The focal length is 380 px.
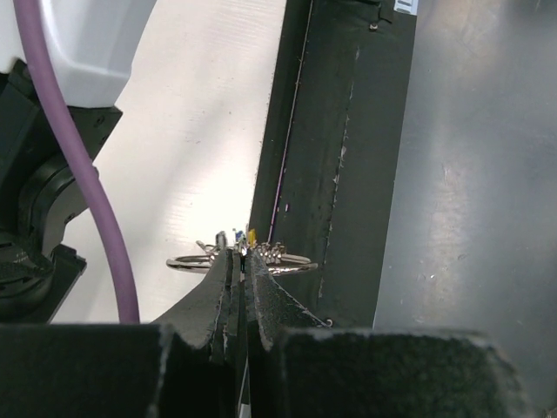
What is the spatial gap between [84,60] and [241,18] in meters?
0.349

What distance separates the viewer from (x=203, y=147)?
405 mm

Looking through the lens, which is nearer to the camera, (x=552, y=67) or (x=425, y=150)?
(x=425, y=150)

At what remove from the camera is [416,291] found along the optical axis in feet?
1.407

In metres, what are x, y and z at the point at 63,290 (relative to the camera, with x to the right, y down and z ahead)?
(-0.165, 0.062, 0.275)

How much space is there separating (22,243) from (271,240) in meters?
0.272

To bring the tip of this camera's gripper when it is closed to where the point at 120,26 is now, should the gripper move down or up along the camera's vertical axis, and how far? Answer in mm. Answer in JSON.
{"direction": "up", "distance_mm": 85}

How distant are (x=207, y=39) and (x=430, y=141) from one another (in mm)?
282

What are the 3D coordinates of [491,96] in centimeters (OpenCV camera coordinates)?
(25.8, -13.7, 47.9)

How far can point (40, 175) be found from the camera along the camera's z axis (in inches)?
5.54

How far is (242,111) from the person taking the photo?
0.418 meters

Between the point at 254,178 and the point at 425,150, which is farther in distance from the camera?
the point at 425,150

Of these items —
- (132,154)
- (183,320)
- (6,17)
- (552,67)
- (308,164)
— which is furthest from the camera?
(552,67)

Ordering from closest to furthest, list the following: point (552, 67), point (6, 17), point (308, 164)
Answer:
point (6, 17) < point (308, 164) < point (552, 67)

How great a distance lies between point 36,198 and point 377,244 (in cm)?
35.3

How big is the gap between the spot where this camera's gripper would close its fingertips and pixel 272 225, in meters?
0.261

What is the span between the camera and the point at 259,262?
0.407 ft

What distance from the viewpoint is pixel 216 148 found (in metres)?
0.408

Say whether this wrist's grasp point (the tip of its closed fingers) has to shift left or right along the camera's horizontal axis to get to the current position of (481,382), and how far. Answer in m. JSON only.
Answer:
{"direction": "right", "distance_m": 0.030}

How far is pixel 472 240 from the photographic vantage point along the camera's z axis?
44.9 cm

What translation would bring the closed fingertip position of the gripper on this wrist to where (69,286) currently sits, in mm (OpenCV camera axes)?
(-149, 41, 132)

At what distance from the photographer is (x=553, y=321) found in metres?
0.455

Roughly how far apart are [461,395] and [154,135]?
0.406 metres

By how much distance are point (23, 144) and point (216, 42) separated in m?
0.341

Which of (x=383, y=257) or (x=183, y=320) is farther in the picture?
(x=383, y=257)

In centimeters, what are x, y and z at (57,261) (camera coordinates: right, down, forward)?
(-17.6, 4.2, 28.6)

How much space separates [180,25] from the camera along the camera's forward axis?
418mm
